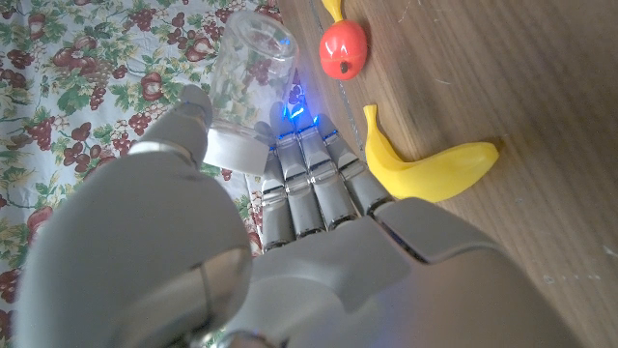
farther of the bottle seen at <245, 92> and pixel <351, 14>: pixel <351, 14>
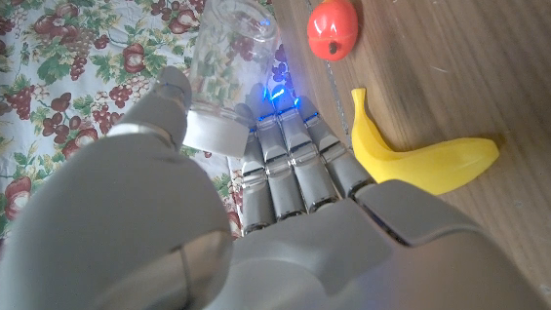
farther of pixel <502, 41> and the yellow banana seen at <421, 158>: the yellow banana seen at <421, 158>
